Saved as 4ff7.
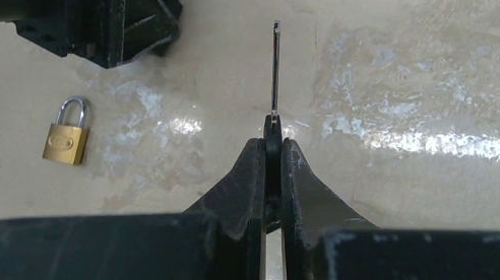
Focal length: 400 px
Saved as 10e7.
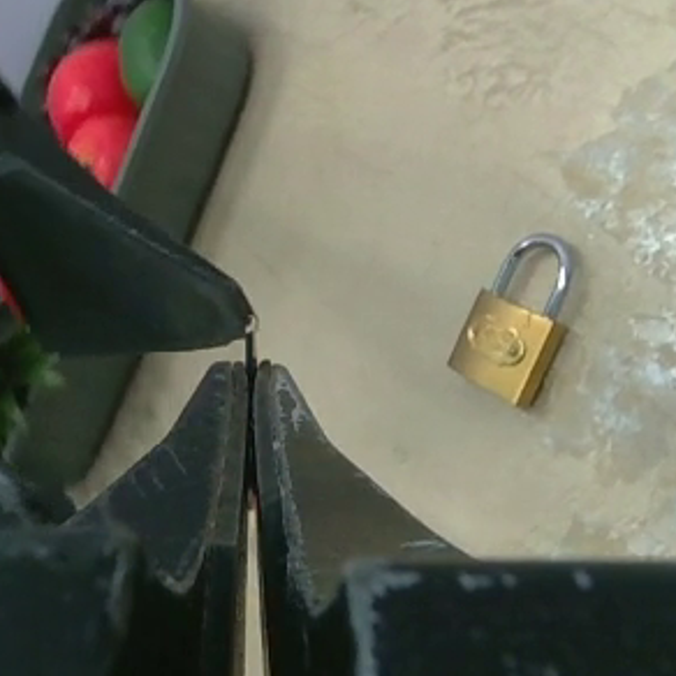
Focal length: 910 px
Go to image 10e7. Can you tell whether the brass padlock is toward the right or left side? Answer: Right
